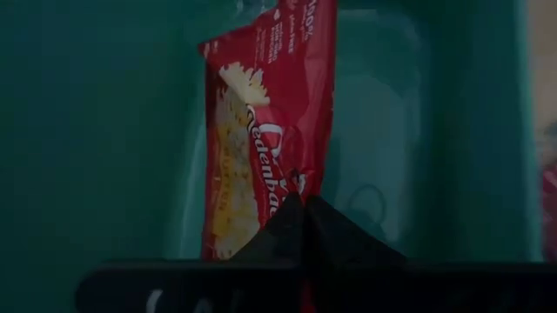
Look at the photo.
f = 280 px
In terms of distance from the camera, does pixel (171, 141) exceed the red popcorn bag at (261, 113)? Yes.
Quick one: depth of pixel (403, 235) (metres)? 0.159 m.
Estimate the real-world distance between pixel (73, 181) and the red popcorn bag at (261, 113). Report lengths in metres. 0.092 m.
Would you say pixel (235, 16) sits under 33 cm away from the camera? Yes.
